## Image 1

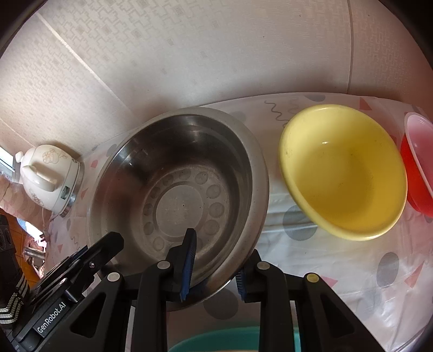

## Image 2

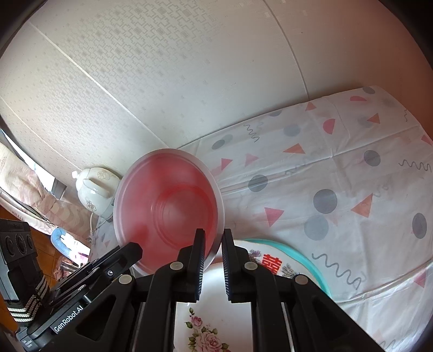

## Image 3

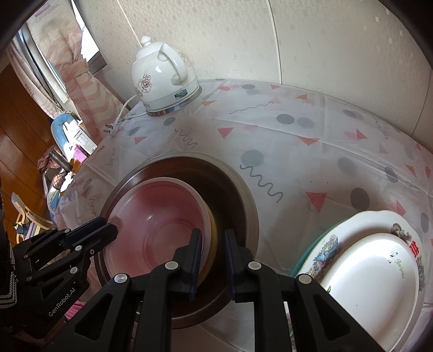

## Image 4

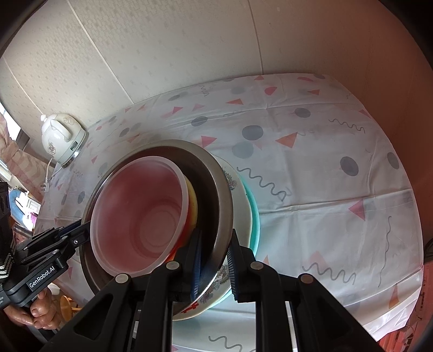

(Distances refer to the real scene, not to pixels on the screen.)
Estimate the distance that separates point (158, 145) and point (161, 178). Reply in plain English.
Around 3.9cm, point to point.
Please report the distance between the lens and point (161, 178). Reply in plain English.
15.8cm or so.
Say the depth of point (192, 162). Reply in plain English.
The depth is 14.7cm.
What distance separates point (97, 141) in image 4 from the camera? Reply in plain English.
About 37.7cm from the camera.
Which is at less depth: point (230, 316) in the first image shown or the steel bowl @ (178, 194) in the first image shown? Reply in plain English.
Point (230, 316) in the first image shown is closest.
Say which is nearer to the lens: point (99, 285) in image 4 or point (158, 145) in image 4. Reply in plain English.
Point (99, 285) in image 4, I think.
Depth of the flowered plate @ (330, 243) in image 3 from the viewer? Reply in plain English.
Roughly 10.6cm.
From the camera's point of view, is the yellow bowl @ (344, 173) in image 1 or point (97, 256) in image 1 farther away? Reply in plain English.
That's the yellow bowl @ (344, 173) in image 1.
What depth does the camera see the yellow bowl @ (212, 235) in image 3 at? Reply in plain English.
12.1cm from the camera.
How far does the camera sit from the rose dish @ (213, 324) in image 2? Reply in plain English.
Around 15.0cm.
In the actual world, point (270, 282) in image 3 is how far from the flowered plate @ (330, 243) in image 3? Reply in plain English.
Best guess: 8.0cm.
